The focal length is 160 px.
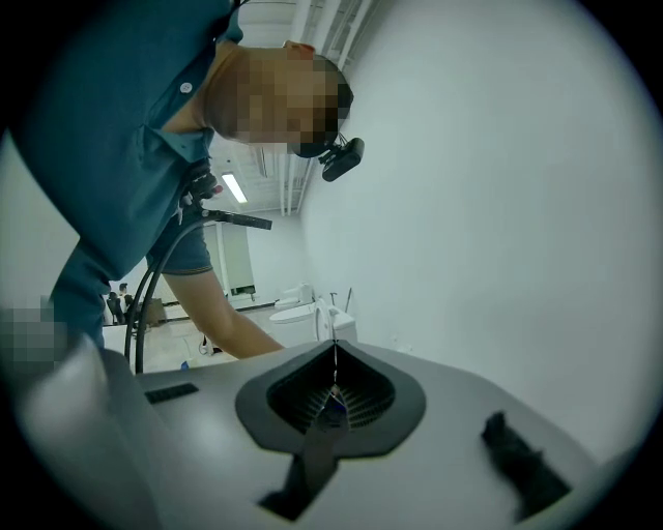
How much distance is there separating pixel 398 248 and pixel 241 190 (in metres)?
3.022

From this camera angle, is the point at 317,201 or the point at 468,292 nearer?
the point at 468,292

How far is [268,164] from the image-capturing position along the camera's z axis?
6.789ft

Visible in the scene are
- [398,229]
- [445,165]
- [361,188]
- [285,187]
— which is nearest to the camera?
[445,165]

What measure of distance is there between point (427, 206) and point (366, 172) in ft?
1.909

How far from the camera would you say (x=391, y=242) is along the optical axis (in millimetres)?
882

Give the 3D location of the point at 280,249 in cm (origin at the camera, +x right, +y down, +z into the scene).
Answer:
(-151.1, -47.0, 419.5)

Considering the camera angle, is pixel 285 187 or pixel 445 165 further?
pixel 285 187

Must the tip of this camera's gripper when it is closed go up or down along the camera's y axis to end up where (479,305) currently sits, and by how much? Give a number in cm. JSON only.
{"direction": "down", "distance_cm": 8.5}

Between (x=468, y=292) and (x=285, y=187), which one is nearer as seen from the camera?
(x=468, y=292)

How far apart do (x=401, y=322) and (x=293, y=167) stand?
7.953 feet

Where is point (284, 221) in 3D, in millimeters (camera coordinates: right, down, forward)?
(-1431, -1304, 4239)

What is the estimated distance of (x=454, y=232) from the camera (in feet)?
1.652

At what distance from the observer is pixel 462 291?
1.625 ft

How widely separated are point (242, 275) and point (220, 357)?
2.794m

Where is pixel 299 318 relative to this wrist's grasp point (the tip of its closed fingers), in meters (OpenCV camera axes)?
(-0.367, 0.497, 1.506)

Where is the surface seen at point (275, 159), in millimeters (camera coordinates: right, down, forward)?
(-888, -1591, 1988)

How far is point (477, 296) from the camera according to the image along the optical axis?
1.439 feet

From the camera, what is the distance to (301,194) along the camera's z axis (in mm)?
3076

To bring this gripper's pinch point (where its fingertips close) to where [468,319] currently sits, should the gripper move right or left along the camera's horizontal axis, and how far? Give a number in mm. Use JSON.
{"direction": "right", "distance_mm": 511}

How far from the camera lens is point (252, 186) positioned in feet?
9.681

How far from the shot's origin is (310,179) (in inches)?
98.51

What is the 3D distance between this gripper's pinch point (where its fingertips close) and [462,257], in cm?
61.4

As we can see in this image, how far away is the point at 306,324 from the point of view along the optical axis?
5.349 ft

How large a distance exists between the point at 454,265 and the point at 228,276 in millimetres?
4811

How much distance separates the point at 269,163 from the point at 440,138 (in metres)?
2.398

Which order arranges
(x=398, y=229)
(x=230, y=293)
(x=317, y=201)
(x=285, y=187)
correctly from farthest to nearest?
(x=230, y=293), (x=285, y=187), (x=317, y=201), (x=398, y=229)
